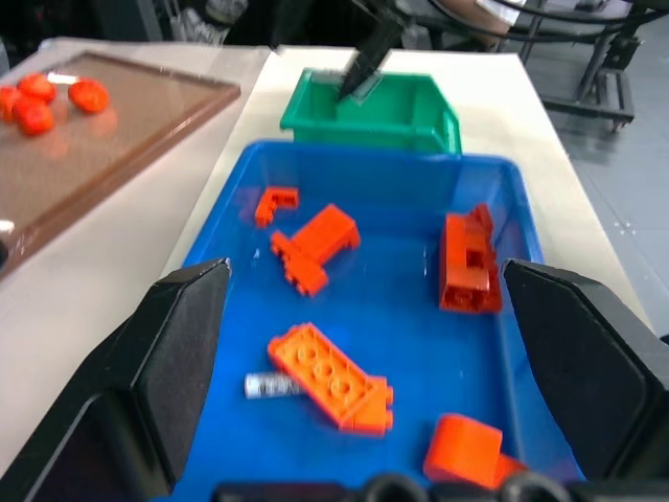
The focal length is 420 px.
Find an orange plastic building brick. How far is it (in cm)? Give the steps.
Pixel: (332, 375)
Edge pixels: (314, 401), (352, 362)
Span in pixels = √((352 - 314)² + (401 - 362)²) = 54 px
Physical span ≈ 3.0 cm
Depth = focal length · physical span / span in pixels = 420 · 3.0 / 54 = 23.3 cm
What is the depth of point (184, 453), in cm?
7.1
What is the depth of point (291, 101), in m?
0.362
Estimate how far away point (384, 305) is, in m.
0.293
